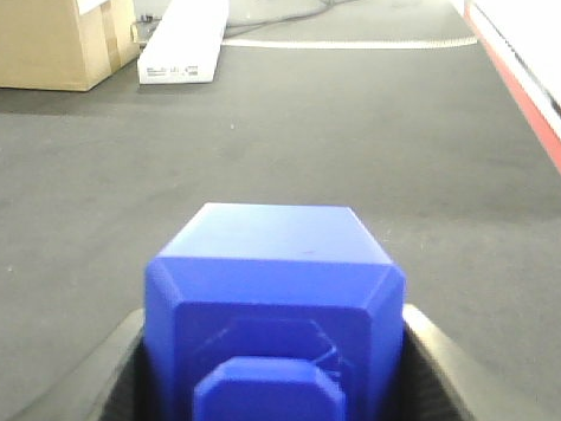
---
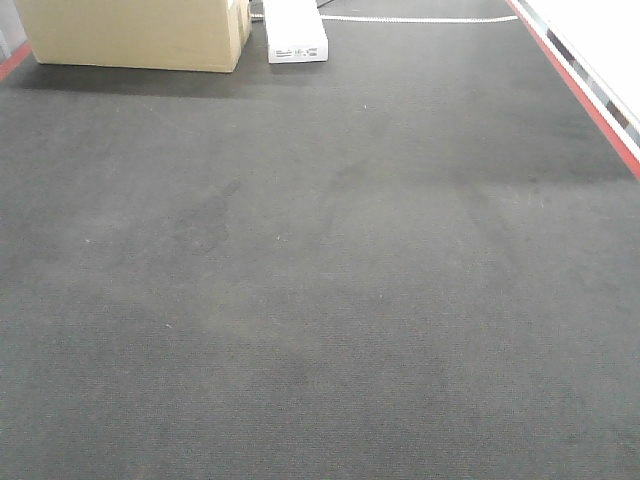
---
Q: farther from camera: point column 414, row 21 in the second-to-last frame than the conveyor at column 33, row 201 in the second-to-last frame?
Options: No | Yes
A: Yes
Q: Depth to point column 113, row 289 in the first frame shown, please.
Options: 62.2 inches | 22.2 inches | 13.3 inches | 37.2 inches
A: 22.2 inches
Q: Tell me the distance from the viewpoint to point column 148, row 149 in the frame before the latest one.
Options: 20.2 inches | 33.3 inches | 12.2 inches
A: 33.3 inches
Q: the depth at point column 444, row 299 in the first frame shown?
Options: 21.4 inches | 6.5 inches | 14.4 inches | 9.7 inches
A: 21.4 inches
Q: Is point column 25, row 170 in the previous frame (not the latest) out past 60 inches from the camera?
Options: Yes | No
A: No
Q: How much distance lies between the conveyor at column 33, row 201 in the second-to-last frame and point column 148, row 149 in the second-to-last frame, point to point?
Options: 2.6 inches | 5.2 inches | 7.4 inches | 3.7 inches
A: 7.4 inches
